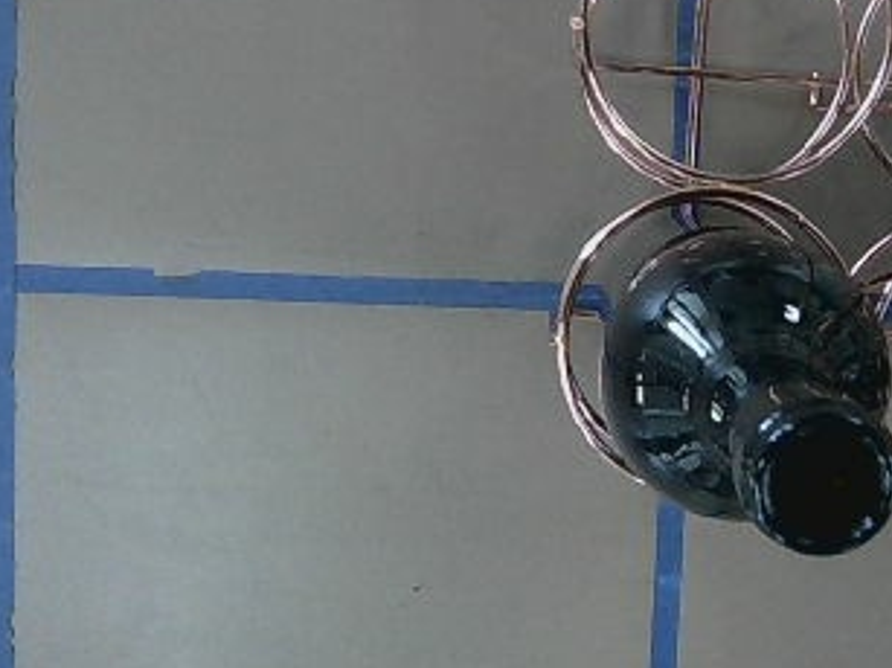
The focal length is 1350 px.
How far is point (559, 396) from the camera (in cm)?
49.0
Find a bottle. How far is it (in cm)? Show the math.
Location: (742, 344)
Edge pixels: (712, 515), (812, 258)
Apparent size = √((812 - 712)² + (515 - 258)²) = 276 px
Actual size ≈ 6.7 cm
Depth = focal length × actual size / apparent size = 1350 × 6.7 / 276 = 32.8 cm
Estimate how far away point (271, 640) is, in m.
0.50
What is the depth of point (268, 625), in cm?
49.8
